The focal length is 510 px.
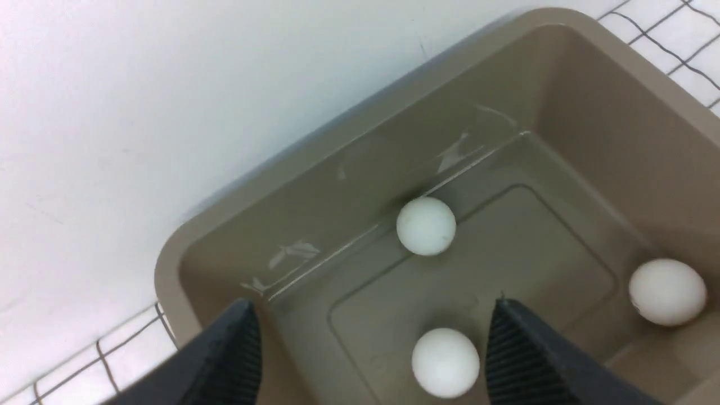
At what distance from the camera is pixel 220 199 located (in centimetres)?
31.4

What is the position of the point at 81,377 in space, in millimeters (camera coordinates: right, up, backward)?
(-192, -115, -348)

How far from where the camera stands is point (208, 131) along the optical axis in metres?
0.264

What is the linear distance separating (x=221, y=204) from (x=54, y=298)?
4.48 inches

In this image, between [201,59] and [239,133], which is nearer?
[201,59]

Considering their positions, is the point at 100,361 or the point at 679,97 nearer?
the point at 679,97

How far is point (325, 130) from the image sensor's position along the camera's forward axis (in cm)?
32.1

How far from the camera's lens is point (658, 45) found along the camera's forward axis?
1.320 feet

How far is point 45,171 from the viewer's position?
0.740 ft

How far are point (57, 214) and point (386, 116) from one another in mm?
178

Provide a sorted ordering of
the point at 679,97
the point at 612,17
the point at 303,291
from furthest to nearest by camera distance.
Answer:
1. the point at 612,17
2. the point at 303,291
3. the point at 679,97

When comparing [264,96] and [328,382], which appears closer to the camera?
[264,96]

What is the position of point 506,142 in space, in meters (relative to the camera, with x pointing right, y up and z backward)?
(0.109, 0.051, -0.387)

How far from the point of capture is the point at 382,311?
345 millimetres

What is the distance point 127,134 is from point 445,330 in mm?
212

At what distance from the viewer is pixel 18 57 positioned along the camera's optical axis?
181mm

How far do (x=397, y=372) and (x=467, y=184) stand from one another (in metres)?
0.144

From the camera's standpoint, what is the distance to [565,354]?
0.290ft

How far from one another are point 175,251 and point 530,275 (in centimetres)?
22.7

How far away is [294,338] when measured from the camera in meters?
0.345

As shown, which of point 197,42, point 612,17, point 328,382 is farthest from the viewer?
point 612,17

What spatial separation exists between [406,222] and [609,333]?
0.146m

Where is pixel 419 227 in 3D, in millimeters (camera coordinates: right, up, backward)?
(38, -12, -338)
